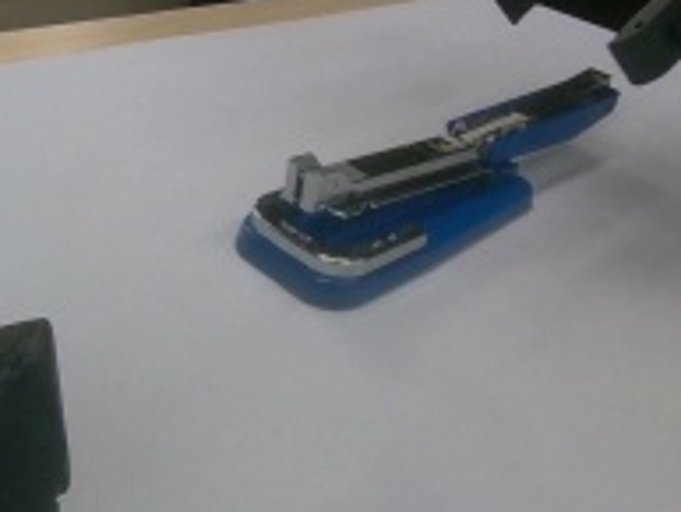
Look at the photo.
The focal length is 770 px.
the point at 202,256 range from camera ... 27.6 centimetres.
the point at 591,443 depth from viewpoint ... 22.4 centimetres.
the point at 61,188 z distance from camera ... 29.9 centimetres.
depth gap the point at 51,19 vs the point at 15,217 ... 129.4 centimetres.
